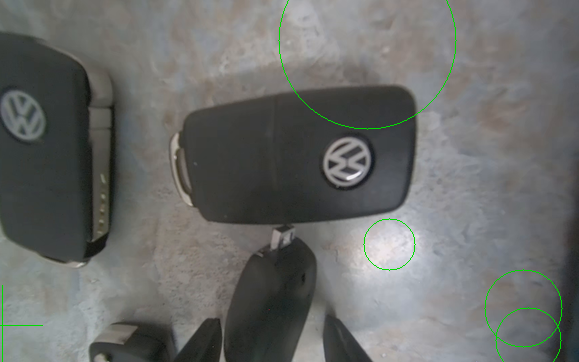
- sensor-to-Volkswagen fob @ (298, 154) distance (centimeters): 6
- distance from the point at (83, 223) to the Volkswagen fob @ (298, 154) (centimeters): 7
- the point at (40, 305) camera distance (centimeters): 9
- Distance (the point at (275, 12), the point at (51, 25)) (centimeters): 7
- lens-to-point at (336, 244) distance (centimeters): 8
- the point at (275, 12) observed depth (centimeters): 6
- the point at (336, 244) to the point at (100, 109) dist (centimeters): 8
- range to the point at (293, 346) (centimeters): 8
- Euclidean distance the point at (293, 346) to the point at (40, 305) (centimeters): 11
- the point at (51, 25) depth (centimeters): 6
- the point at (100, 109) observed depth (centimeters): 6
